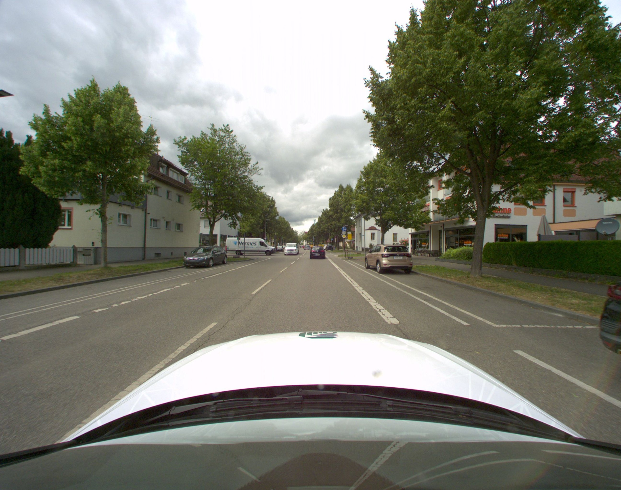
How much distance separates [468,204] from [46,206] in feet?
71.6

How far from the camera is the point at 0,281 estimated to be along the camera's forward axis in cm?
796

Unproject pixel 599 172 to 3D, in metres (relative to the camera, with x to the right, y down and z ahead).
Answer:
(9.68, -2.39, 7.90)

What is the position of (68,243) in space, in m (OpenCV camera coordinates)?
(-15.86, -0.03, 14.98)

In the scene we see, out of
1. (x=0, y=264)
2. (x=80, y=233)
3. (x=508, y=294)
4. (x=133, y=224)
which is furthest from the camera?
(x=133, y=224)

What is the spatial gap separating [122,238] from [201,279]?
11029 millimetres

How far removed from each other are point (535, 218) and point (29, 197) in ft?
111

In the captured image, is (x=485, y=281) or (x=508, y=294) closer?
(x=508, y=294)

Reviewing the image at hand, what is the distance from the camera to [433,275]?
10579 mm

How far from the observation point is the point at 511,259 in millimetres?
12177

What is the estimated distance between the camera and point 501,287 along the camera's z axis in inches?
296

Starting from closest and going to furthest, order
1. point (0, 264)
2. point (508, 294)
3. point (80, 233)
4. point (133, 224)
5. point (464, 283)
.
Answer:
1. point (508, 294)
2. point (464, 283)
3. point (0, 264)
4. point (80, 233)
5. point (133, 224)

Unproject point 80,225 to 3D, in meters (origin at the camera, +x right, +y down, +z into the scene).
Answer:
(-15.13, -1.18, 15.00)

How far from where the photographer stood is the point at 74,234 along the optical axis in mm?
14962

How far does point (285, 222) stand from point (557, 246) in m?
65.7

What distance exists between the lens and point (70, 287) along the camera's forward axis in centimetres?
862

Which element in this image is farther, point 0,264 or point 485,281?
point 0,264

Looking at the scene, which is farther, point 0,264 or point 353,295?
point 0,264

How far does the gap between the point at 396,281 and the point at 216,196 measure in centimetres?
1717

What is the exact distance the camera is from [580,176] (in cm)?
746

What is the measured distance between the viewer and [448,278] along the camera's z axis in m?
9.64

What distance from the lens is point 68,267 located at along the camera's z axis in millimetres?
12645

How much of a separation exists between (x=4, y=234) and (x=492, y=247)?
80.3 ft
